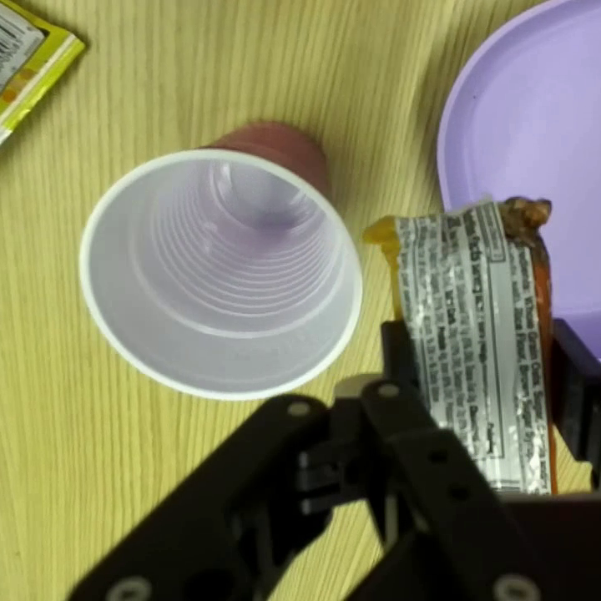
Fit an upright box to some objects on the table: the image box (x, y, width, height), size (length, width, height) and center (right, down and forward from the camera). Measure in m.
clear plastic cup: [80, 124, 281, 277]; [0.089, 0.088, 0.118]; [-0.021, -0.032, 0.257] m

